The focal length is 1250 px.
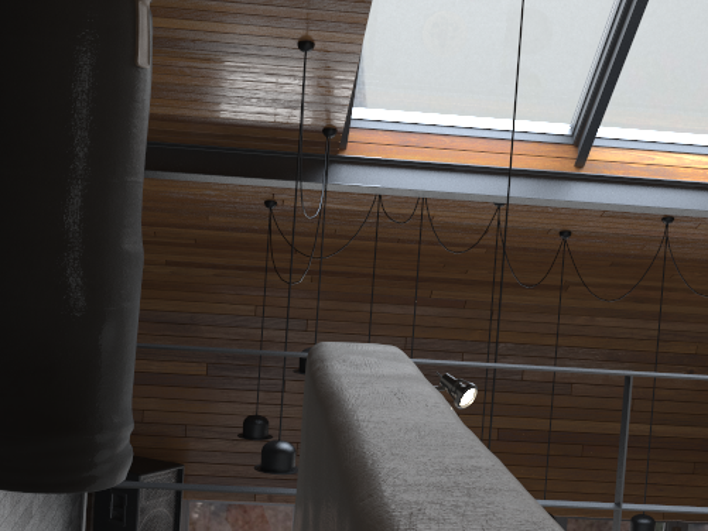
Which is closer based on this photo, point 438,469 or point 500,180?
point 438,469

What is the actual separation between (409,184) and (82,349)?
3.75 metres

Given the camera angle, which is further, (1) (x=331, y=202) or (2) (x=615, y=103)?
(1) (x=331, y=202)

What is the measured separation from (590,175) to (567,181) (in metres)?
0.13

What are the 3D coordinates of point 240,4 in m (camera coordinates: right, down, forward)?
(-0.47, -1.07, 5.17)

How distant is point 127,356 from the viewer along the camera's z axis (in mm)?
3231

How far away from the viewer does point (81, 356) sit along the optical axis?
3091mm

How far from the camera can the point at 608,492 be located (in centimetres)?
914

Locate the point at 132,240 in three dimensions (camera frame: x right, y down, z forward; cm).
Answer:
(-57, -6, 321)

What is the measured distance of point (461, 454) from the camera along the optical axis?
5.93ft

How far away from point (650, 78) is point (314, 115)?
1.80 m

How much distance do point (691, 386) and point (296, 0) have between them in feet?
17.2

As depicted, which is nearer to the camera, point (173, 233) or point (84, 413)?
point (84, 413)

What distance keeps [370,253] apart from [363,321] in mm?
875

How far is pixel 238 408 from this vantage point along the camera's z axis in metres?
8.88

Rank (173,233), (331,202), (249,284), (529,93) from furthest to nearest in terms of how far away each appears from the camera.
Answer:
(249,284), (173,233), (331,202), (529,93)

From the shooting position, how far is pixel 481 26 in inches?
246

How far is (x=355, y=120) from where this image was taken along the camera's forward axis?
6709mm

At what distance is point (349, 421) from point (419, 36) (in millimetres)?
4506

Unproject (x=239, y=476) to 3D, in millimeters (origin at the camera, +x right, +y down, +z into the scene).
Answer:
(-810, 1497, 8909)

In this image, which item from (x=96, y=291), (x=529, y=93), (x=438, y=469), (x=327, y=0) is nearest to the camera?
(x=438, y=469)

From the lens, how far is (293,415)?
29.2 ft

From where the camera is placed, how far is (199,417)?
29.1 feet
